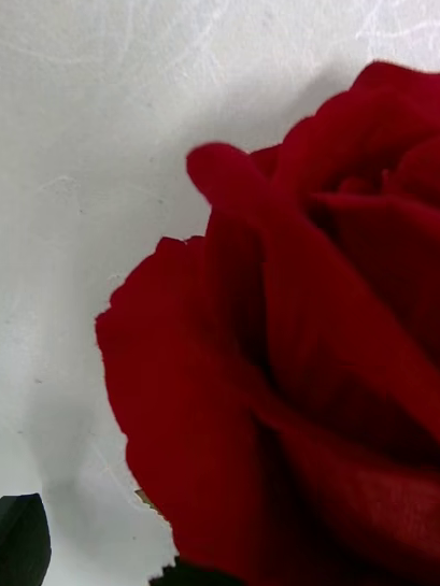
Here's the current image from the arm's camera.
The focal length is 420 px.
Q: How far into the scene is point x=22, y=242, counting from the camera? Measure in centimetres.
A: 8.7
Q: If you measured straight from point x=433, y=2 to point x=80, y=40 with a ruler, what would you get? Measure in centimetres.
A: 6.1
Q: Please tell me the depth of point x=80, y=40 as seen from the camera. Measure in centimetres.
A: 7.5
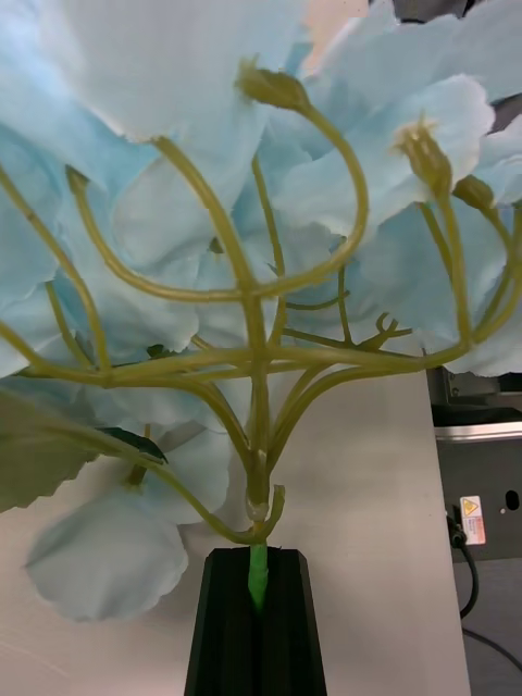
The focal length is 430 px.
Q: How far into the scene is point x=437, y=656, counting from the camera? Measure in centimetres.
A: 11.0
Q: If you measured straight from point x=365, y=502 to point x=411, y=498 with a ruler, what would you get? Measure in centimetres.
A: 1.2
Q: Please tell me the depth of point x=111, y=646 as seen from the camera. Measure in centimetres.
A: 11.1
